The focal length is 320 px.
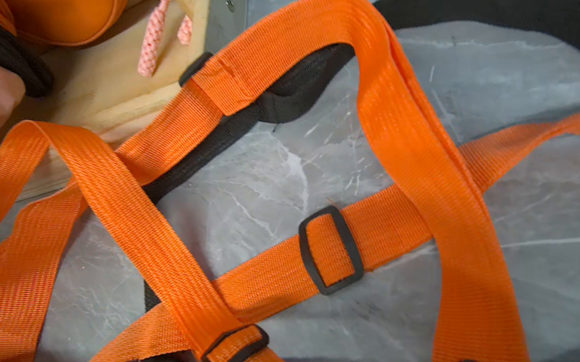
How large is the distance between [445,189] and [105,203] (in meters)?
0.194

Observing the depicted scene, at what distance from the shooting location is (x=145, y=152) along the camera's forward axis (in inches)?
8.62

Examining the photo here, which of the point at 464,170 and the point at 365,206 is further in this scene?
the point at 365,206

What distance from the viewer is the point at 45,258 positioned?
26.9 centimetres

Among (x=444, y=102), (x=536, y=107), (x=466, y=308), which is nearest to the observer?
(x=466, y=308)

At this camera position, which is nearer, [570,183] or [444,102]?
[570,183]

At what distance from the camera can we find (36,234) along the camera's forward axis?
0.255 m

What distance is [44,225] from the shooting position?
0.836ft

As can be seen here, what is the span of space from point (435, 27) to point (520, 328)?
0.608 ft

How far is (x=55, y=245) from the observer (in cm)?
26.9

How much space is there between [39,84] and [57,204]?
0.582 ft

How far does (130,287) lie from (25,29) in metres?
0.308

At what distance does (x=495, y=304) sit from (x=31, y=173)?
334 mm

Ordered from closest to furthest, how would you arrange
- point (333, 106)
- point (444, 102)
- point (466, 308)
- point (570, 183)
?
1. point (466, 308)
2. point (570, 183)
3. point (444, 102)
4. point (333, 106)

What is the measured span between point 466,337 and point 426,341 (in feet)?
0.104

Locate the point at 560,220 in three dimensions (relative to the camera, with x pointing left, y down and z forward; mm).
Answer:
(-129, 18, 147)

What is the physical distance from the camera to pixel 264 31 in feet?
0.660

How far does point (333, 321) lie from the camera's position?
6.72 inches

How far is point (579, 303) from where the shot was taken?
0.433 feet

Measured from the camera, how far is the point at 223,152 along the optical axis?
257mm

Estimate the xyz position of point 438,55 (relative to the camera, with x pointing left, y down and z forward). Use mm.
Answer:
(-99, -77, 212)

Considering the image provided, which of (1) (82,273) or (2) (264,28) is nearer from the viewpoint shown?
(2) (264,28)

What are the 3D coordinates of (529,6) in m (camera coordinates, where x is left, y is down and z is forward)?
(-0.139, -0.094, 0.185)
